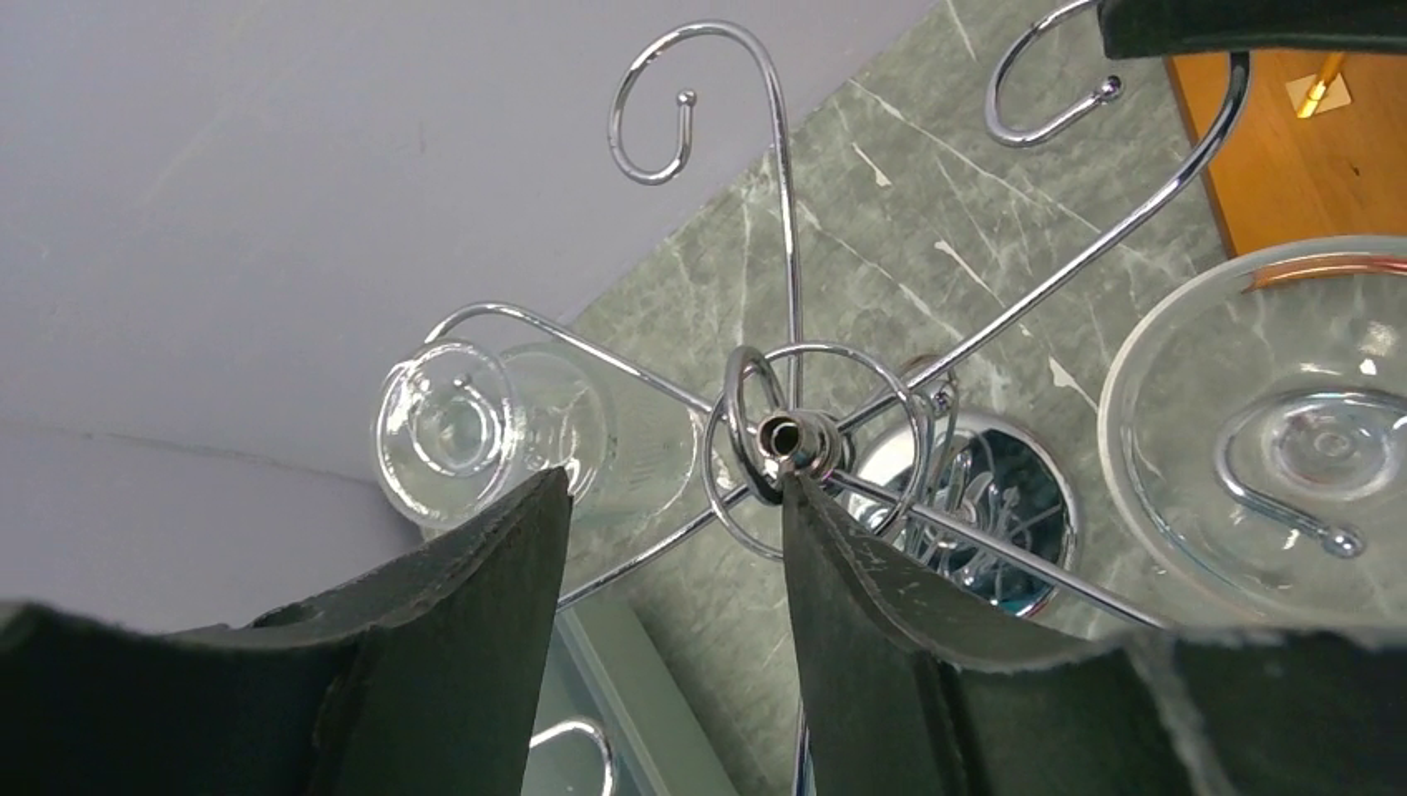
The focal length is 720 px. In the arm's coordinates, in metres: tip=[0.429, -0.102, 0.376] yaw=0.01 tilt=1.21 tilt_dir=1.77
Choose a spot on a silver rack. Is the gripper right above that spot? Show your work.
Silver rack: pixel (798, 438)
Where the gripper would land: (932, 573)
Error right in the image ≈ 0.018 m (measured in the arm's xy plane; from this camera angle, the point appears left of the landing spot)
Error up in the image ≈ 0.014 m
Image right, in the arm's axes = (cos(yaw), sin(yaw)) = (cos(0.01), sin(0.01)) = (1.000, 0.010)
Image up, in the arm's axes = (-sin(yaw), cos(yaw)) = (-0.010, 1.000)
Move = error right × image right + error up × image up = 0.018 × (1.000, 0.010) + 0.014 × (-0.010, 1.000) = (0.018, 0.014) m
Target = tip + move = (0.429, -0.102) + (0.018, 0.014) = (0.447, -0.088) m
Length of the move = √(0.018² + 0.014²) = 0.023 m
Lined up (within 0.02 m)? 0.023 ≥ 0.02, so no
